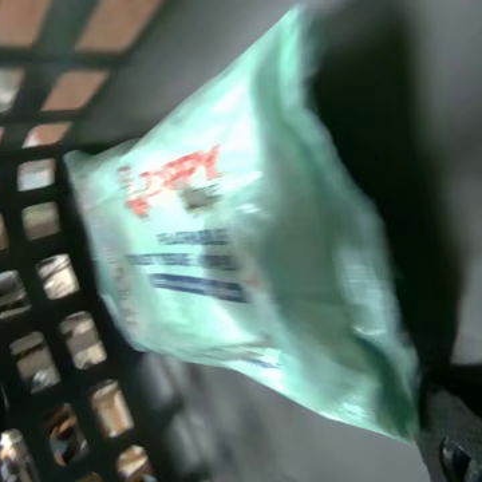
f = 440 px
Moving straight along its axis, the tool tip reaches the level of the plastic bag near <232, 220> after 1.1 centimetres.
